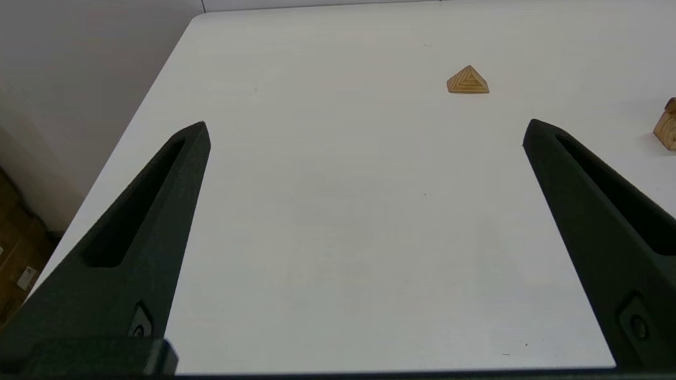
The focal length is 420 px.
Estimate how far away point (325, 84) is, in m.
0.524
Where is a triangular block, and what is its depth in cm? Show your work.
Pixel: (467, 82)
Opposite edges: (448, 79), (483, 79)
Apparent span = 483 − 448 = 35 px
True span ≈ 4.1 cm
Depth = focal length × true span ÷ apparent span = 420 × 4.1 ÷ 35 = 49.2 cm
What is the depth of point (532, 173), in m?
0.395
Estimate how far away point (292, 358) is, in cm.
27.7
